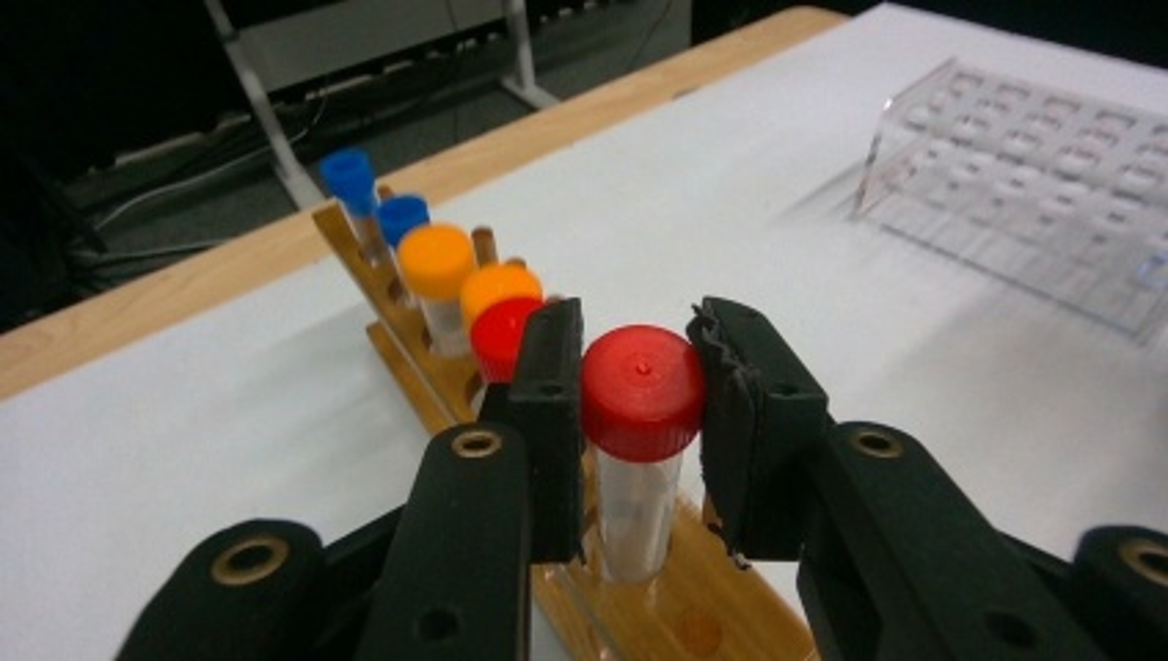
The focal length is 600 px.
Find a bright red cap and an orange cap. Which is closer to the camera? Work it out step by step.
Bright red cap: at (643, 364), depth ≈ 9.3 cm
Orange cap: at (436, 249), depth ≈ 16.5 cm
Comparison: 9.3 < 16.5
Closer to the camera: bright red cap
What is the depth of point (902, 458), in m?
0.068
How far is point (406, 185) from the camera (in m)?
0.459
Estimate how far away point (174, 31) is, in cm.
167.5
